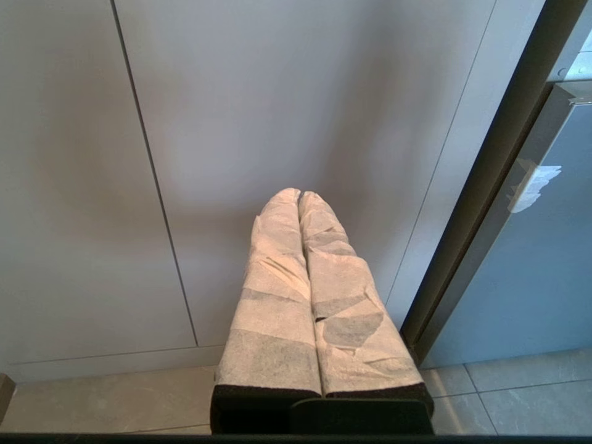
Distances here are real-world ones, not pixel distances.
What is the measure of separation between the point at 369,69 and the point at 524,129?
278mm

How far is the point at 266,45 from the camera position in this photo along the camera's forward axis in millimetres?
509

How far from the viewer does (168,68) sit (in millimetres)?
500

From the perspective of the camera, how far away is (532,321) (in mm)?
1003

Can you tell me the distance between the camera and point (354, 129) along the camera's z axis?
2.046ft

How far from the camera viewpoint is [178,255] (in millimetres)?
746

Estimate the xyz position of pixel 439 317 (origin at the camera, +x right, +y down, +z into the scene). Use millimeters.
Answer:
(326, 219, 962)

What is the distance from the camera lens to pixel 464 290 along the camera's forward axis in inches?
33.69

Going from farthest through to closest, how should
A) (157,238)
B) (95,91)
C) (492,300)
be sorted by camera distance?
(492,300) > (157,238) > (95,91)

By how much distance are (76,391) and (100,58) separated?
2.902ft

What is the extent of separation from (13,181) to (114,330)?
0.443 m

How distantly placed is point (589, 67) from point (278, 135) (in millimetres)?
448

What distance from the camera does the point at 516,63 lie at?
0.605 meters

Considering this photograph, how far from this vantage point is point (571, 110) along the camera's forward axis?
570 mm

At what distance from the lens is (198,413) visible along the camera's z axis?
0.994 meters

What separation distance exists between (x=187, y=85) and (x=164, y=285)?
435 millimetres

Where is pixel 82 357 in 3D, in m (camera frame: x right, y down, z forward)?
(-0.521, 0.328, 0.934)

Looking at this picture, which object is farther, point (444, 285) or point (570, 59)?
point (444, 285)

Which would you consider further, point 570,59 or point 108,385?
point 108,385

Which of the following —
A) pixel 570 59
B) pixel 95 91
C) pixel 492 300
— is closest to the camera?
pixel 95 91

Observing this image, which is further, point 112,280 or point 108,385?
point 108,385

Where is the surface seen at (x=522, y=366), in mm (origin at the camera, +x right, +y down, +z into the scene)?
(615, 396, 1160)

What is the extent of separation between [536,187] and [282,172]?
39.7cm
